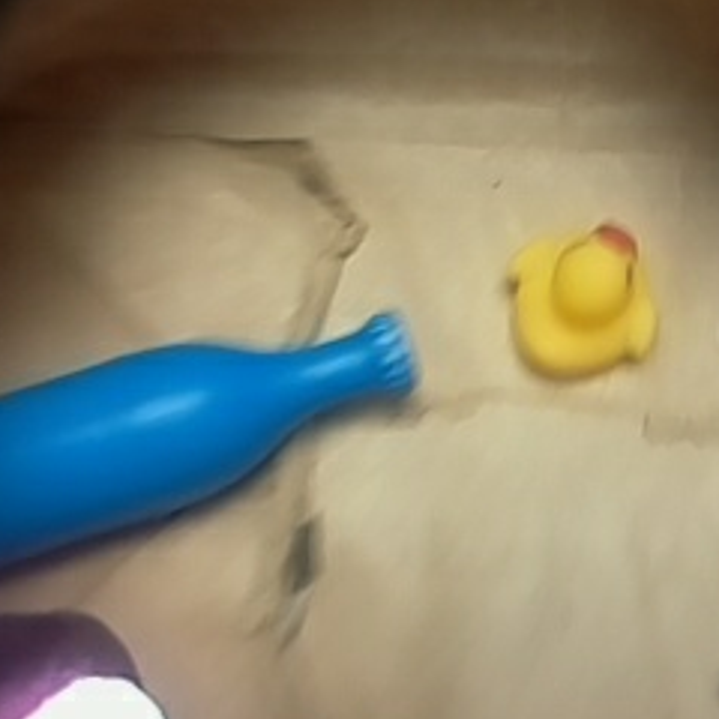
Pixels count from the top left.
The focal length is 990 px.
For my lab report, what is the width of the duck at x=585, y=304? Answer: 3.2 centimeters
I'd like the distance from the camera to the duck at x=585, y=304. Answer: 21.6 centimeters
